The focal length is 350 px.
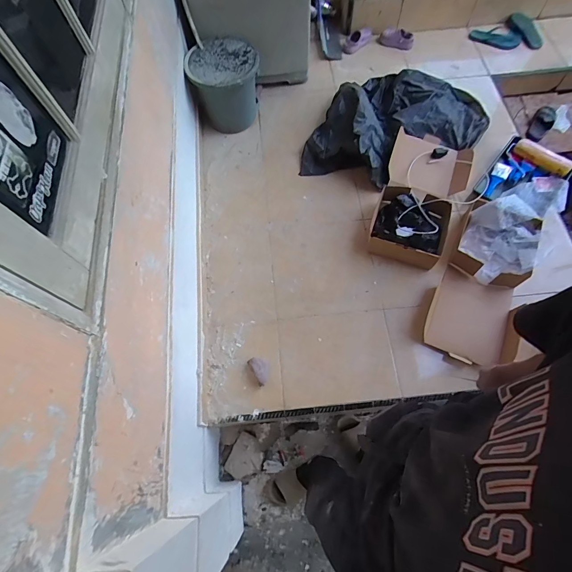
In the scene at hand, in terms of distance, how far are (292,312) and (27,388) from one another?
3.074 feet

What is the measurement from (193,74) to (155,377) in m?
1.257

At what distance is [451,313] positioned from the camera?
4.640ft

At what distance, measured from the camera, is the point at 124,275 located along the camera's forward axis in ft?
2.281

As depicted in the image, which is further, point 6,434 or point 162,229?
point 162,229

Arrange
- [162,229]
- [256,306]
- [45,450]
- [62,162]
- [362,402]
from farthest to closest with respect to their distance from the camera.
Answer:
[256,306]
[362,402]
[162,229]
[62,162]
[45,450]

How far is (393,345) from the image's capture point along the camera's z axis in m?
1.246

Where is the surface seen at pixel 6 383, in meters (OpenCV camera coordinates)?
(-0.311, 0.109, 0.386)

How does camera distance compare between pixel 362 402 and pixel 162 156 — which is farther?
pixel 362 402

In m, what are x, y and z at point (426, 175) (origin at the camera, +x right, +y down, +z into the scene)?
(0.619, -0.489, 1.531)

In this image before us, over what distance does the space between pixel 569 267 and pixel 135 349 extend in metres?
1.763

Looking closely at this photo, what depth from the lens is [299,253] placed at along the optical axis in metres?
1.376

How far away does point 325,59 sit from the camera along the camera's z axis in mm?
1823

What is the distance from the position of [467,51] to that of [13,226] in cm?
230.3

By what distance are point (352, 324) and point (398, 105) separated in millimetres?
1053

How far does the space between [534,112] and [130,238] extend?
219.9 centimetres

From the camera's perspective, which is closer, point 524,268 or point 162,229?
point 162,229

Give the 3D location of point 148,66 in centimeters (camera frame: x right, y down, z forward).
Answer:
(-40.7, -64.8, 102.2)

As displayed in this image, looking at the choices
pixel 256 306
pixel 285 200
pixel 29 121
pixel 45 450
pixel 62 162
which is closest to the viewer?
pixel 45 450

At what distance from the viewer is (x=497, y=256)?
1352 millimetres

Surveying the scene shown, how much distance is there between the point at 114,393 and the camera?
0.610 metres

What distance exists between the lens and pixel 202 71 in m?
1.437

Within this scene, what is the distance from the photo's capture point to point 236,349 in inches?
48.88
